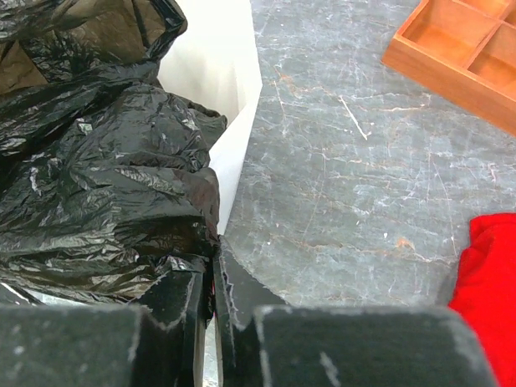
### Say left or right: where is the gripper relative to the cloth seen at (x=511, y=294) in the picture?
left

### Quick one: is the cloth seen at (x=511, y=294) farther from the lens than the trash bag seen at (x=38, y=181), or closer?
farther

### Would a rightward motion of the gripper carry it toward the trash bag seen at (x=38, y=181)? Answer yes or no.
No

### Image-space vertical direction of the trash bag seen at (x=38, y=181) relative to the cloth seen at (x=511, y=294): up or down?
up

